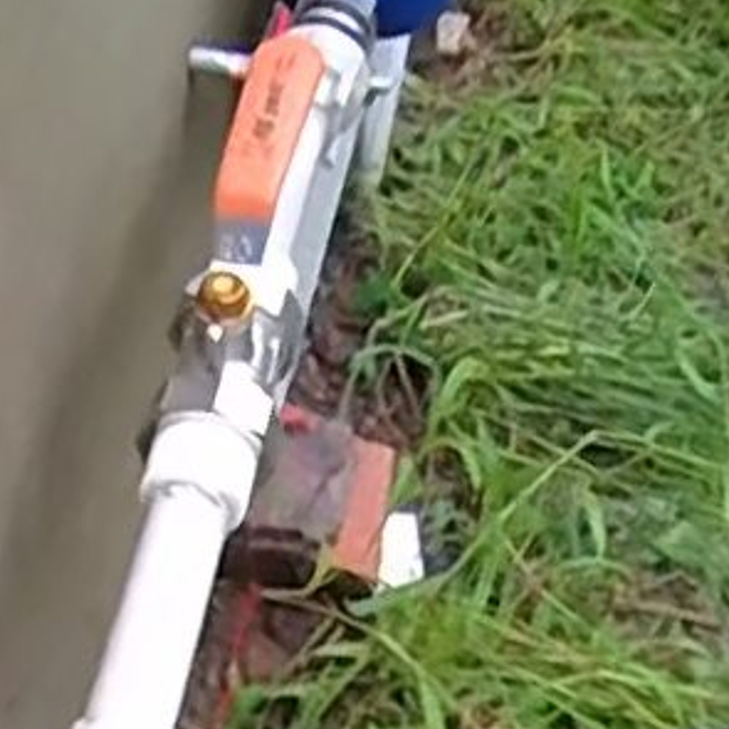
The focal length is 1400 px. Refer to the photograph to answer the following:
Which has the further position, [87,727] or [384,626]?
[384,626]

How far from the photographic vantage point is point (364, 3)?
0.528 metres

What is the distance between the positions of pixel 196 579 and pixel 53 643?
0.116m

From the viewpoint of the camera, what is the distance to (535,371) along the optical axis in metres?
0.948

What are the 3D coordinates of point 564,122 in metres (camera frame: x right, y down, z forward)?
(0.164, -0.198, 1.128)

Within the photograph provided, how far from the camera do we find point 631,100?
1154 mm

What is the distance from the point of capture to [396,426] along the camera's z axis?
92.9cm

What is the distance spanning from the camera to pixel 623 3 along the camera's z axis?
119.9 centimetres

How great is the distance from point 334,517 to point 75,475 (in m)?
0.356

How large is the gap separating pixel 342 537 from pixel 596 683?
0.537 feet

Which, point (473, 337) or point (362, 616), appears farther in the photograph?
point (473, 337)

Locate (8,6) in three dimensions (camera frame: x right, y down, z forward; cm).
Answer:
(-8.4, -8.5, 32.8)

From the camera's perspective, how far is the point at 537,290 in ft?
3.347

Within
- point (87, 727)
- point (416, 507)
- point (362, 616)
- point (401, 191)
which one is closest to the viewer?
point (87, 727)

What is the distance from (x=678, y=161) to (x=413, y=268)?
0.906ft

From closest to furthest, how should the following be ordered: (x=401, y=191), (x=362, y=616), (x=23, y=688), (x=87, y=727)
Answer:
(x=87, y=727), (x=23, y=688), (x=362, y=616), (x=401, y=191)

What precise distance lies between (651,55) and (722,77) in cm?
6.4

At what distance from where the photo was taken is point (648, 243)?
1.056 metres

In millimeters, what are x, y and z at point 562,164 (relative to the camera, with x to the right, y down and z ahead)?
(152, -154, 1063)

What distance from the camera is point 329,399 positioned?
93.1 centimetres

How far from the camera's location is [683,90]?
1162 mm

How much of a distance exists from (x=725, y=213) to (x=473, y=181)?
222 millimetres

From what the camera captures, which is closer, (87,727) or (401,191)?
(87,727)
